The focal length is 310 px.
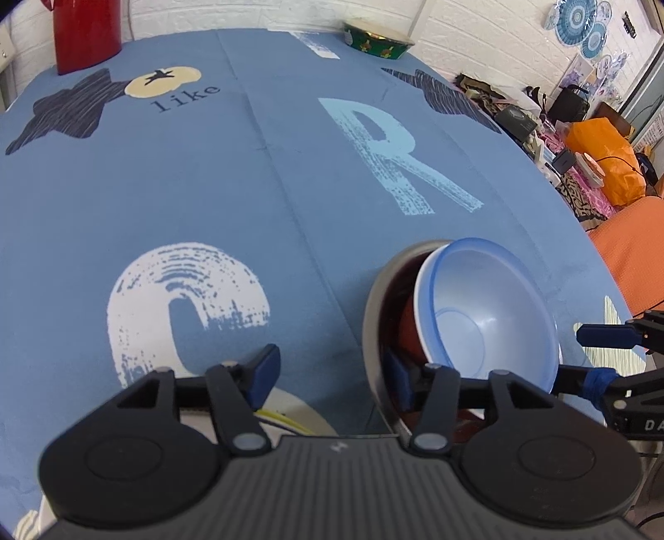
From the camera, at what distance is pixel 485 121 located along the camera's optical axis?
0.466 metres

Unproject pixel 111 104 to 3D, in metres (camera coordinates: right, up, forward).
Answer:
(-0.273, 0.203, 0.244)

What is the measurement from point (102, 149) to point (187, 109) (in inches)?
4.01

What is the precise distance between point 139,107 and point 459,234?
36.4cm

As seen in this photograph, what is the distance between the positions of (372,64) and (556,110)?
1.124m

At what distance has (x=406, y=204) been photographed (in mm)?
265

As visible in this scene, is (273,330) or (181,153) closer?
(273,330)

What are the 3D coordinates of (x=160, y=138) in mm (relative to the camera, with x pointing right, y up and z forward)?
(-171, 128, 232)

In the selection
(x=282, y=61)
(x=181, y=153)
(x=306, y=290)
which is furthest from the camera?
(x=282, y=61)

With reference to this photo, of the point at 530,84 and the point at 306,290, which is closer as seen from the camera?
the point at 306,290

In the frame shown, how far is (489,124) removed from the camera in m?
0.466

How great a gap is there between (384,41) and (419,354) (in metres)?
0.605

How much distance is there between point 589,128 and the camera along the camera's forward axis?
0.823 meters

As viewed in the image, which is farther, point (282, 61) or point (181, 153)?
point (282, 61)

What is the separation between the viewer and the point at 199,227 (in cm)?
19.6

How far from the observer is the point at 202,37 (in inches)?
15.85

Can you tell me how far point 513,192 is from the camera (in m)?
0.348

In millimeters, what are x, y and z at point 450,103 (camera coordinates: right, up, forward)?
(188, 304, 460)

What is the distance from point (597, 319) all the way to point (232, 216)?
1.319ft

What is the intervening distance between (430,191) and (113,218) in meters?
0.278

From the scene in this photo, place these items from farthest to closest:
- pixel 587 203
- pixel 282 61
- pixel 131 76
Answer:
pixel 587 203, pixel 282 61, pixel 131 76

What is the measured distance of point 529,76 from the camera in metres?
0.848

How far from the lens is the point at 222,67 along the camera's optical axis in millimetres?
334
